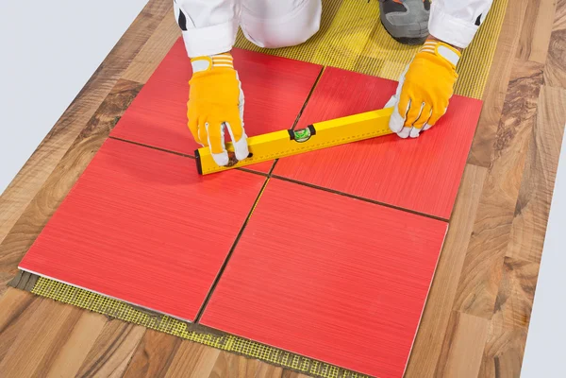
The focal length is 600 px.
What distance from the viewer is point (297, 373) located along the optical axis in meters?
1.97

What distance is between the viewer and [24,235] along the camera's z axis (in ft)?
7.59

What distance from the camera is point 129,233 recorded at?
2260 millimetres

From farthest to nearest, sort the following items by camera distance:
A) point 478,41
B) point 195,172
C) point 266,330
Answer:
1. point 478,41
2. point 195,172
3. point 266,330

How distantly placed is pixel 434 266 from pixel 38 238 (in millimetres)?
1471

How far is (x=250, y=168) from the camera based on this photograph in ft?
7.96

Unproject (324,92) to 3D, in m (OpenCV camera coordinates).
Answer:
(0.19, -0.43, 2.67)

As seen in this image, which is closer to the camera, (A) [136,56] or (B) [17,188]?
(B) [17,188]

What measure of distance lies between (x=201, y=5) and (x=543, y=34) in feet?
5.68

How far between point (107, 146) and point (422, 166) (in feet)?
4.30

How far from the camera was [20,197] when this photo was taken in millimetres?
2436

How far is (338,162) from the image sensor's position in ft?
8.00

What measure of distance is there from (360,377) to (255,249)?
584 millimetres

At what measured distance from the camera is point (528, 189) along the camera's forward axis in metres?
2.40

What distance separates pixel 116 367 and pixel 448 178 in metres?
1.42

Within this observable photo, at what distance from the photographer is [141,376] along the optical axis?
6.52 ft

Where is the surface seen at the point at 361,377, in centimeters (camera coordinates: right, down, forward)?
(26, 61, 195)

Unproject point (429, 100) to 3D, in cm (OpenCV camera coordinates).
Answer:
(56, -34, 232)

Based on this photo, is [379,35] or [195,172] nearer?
[195,172]

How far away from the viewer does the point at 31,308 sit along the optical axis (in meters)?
2.13

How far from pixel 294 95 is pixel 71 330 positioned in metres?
1.32

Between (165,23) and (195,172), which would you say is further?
(165,23)

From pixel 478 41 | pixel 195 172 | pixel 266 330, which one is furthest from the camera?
pixel 478 41
